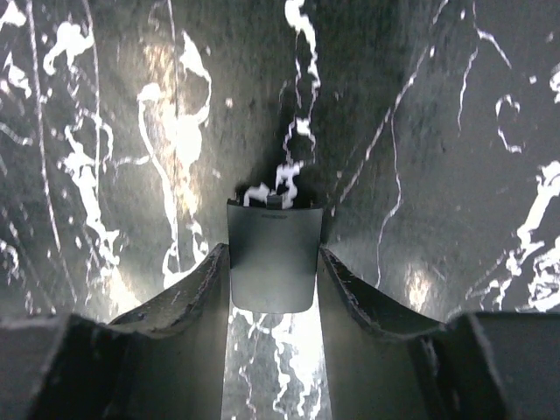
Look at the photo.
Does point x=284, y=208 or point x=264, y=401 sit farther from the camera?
point x=264, y=401
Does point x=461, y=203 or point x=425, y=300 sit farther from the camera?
point x=425, y=300
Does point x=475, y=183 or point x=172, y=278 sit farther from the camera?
point x=172, y=278
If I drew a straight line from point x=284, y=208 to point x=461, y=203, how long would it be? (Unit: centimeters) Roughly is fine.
7 cm
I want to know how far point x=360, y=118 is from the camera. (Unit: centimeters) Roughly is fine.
12 cm
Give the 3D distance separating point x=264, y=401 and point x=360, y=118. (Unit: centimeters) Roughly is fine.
19 cm
